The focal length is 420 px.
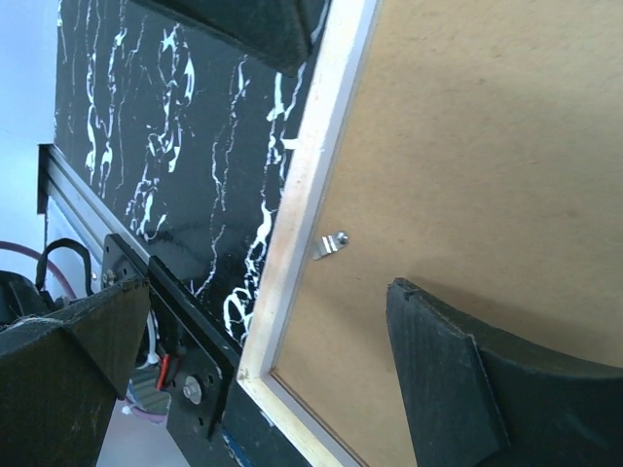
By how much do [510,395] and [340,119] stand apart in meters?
0.125

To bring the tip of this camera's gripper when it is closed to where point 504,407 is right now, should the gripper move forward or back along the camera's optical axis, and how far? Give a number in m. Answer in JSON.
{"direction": "back", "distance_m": 0.076}

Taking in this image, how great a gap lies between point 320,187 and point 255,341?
8.7 cm

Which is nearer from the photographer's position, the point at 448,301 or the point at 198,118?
the point at 448,301

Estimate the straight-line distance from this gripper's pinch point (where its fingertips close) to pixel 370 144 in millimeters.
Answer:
70

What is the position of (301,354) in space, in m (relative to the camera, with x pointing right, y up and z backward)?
(-0.005, -0.059, -0.204)

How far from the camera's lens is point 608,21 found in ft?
0.384

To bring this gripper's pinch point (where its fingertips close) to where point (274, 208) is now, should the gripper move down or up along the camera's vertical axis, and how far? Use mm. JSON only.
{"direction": "up", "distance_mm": 32}

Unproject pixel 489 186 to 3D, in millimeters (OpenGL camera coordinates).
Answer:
(57, 15, -140)

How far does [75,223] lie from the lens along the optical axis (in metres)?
0.453

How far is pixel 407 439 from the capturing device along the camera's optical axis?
171mm

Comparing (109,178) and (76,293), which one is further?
(76,293)

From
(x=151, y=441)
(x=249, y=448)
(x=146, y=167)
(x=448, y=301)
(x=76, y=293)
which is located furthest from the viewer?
(x=76, y=293)

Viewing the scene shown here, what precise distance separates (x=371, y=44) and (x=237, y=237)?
132mm

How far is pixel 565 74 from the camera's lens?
0.407ft

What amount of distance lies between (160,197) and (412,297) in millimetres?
238

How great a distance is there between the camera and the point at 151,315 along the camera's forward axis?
30.5 cm

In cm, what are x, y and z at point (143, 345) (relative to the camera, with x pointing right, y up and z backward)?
(-12.5, -8.4, -30.5)

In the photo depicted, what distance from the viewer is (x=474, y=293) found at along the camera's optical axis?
147mm

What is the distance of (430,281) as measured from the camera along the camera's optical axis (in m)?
0.157

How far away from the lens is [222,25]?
0.500ft

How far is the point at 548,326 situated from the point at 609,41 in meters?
0.081

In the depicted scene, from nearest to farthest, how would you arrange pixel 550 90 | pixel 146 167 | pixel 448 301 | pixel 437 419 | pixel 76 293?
1. pixel 437 419
2. pixel 550 90
3. pixel 448 301
4. pixel 146 167
5. pixel 76 293

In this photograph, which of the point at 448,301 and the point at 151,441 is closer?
the point at 448,301

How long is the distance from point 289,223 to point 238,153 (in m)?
0.073

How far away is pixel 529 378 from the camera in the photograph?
0.066m

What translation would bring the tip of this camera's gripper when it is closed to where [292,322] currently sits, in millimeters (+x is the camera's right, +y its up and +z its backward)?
(7, -24, -58)
